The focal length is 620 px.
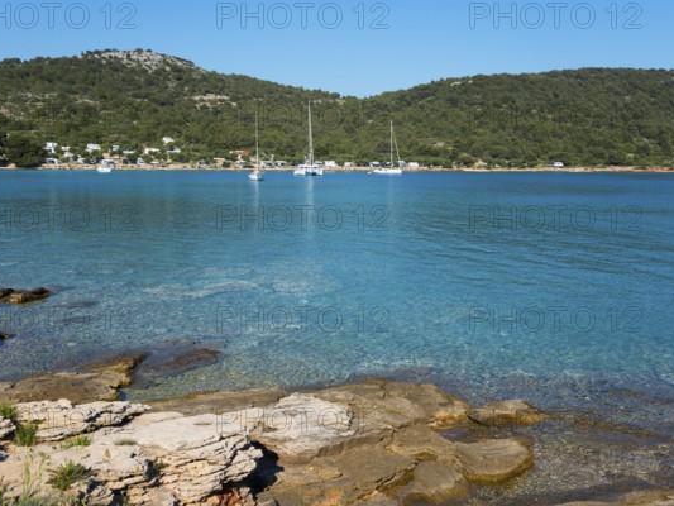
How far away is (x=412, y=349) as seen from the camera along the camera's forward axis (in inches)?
755

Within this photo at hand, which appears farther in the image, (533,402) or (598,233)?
(598,233)

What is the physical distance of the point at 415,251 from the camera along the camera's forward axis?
122 feet

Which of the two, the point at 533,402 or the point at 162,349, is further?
the point at 162,349

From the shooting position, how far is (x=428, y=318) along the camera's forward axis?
22639 millimetres

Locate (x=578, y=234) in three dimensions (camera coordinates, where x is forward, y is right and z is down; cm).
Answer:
(4453, 1751, -133)

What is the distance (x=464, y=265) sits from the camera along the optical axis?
32715 millimetres

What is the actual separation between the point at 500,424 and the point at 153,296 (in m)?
15.9

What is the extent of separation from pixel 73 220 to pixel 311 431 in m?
43.9

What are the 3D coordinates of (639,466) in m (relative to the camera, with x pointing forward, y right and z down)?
(12.11, 5.96, 4.20)

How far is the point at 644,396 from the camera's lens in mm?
15733

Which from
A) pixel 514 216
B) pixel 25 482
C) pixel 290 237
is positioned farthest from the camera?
pixel 514 216

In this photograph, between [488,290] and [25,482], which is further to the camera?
[488,290]

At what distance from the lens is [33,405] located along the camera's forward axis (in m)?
11.5

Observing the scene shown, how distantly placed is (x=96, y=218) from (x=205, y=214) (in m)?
9.58

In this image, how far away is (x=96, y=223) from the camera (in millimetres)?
49037

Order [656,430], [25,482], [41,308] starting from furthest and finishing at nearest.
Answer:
[41,308] → [656,430] → [25,482]

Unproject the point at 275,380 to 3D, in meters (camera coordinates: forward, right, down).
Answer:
(16.57, -1.67, 3.42)

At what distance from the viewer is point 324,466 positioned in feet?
37.4

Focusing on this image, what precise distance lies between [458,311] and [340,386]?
8896 millimetres

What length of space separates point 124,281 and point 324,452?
18.8 m

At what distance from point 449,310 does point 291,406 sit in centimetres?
1187

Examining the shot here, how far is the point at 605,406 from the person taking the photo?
49.4 feet
